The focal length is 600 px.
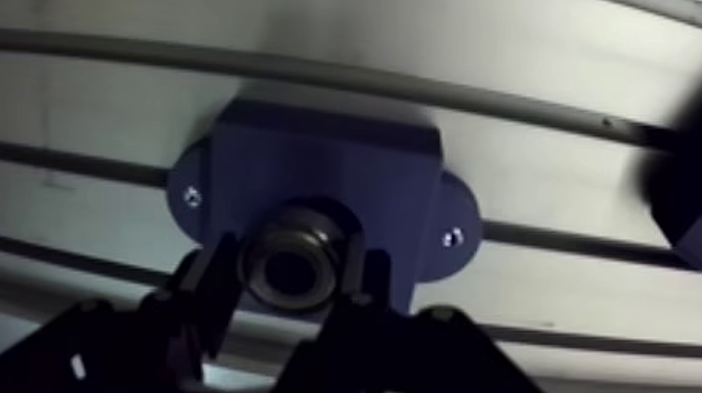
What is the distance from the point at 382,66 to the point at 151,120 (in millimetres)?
89

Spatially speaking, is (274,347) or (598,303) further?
(274,347)

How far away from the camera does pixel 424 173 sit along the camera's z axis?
0.618 feet

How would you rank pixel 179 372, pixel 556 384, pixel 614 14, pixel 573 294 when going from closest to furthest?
pixel 179 372, pixel 614 14, pixel 573 294, pixel 556 384

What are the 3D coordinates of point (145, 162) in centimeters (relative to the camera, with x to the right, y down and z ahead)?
(-8.1, -1.3, 22.3)

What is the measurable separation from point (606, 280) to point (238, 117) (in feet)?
0.526

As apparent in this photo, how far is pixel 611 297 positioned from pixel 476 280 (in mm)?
61

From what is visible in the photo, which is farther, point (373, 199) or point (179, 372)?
point (373, 199)

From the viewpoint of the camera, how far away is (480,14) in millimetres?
187

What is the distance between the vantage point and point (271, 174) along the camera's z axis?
0.193 metres

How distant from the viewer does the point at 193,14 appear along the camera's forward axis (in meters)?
0.195

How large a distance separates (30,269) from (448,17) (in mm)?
220

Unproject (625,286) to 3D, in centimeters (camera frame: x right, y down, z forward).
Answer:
(11.6, 3.8, 23.1)

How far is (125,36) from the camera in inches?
7.91

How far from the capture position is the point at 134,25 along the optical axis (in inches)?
7.81

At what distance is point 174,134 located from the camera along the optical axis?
0.713 feet

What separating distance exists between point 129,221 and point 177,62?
7.2 centimetres

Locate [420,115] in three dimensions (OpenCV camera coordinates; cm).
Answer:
(2.4, -2.8, 20.6)

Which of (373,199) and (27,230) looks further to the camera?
(27,230)

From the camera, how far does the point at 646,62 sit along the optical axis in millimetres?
187

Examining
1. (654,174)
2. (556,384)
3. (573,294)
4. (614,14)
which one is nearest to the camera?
(614,14)

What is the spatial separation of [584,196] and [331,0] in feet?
0.387

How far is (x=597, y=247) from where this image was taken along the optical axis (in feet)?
0.751
